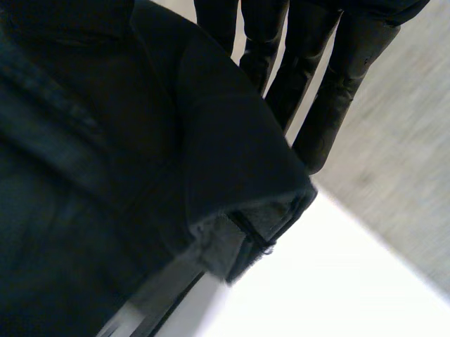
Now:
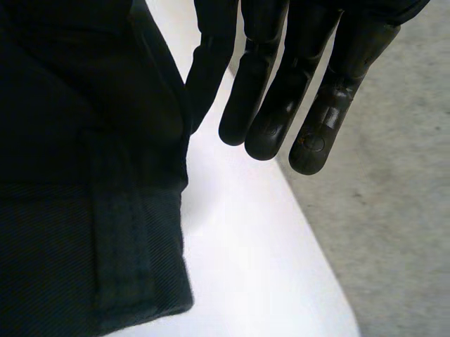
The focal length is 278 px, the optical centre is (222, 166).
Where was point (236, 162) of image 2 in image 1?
[343, 258]
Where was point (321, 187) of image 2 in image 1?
[437, 249]
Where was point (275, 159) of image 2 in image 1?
[370, 233]
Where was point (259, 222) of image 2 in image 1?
[396, 318]
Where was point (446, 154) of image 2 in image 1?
out of view
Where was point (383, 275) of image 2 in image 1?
out of view
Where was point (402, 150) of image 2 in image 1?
out of view
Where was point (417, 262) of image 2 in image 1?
out of view
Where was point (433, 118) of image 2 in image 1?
out of view
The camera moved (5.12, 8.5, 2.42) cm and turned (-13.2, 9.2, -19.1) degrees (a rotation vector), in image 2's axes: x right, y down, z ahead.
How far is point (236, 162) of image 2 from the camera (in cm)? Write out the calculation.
Match in image 1: (343, 258)
Lens distortion: small
Without the rotation = (343, 258) rotated by (13.2, -9.2, 19.1) degrees = (266, 213)
Disparity in y = 213 - 162 = 51 px
Pixels from centre = 213 - 166 = 47 px
Depth = (focal length * move down - pixels from centre * move ahead) / disparity = (278 * 8.5 - 47 * 2.42) / 51 = (2363 - 113.74) / 51 = 2249.26 / 51 = 44.1 cm
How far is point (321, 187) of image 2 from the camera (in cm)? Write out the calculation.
Match in image 1: (437, 249)
Lens distortion: small
Without the rotation = (437, 249) rotated by (13.2, -9.2, 19.1) degrees = (341, 228)
Disparity in y = 228 - 187 = 41 px
Pixels from centre = 228 - 166 = 62 px
Depth = (focal length * move down - pixels from centre * move ahead) / disparity = (278 * 8.5 - 62 * 2.42) / 41 = (2363 - 150.04) / 41 = 2212.96 / 41 = 54.0 cm
